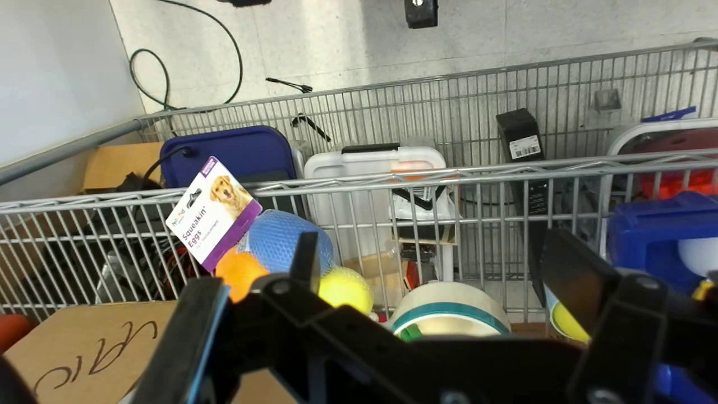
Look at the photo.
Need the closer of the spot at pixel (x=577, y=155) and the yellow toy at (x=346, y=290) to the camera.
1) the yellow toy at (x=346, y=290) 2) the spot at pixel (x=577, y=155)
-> 1)
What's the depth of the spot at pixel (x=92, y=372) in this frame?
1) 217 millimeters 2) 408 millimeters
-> 2)
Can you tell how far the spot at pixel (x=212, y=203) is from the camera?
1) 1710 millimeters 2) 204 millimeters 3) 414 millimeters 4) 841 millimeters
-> 3)
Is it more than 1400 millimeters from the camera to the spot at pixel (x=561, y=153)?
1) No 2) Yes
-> 1)
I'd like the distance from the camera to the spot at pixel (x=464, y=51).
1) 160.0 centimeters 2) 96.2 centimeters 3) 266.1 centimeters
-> 2)
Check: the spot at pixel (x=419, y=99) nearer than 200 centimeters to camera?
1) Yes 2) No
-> 1)
